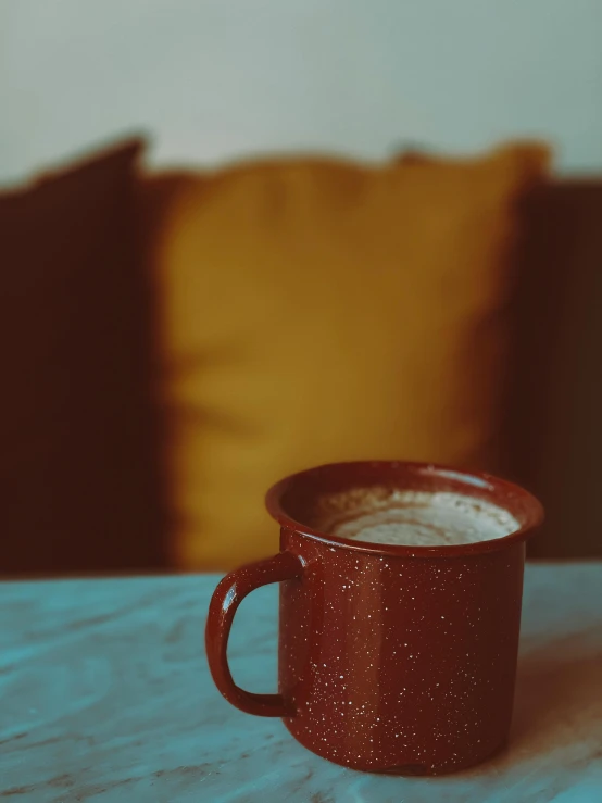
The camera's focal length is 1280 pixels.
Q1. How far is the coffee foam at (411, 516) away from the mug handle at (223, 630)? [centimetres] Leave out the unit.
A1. 8.7

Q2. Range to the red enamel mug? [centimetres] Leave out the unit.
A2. 37.6

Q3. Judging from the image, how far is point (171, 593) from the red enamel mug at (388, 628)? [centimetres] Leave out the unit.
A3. 17.1

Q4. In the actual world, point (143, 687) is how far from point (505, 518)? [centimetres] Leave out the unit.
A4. 14.0

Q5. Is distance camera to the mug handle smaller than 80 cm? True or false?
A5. True

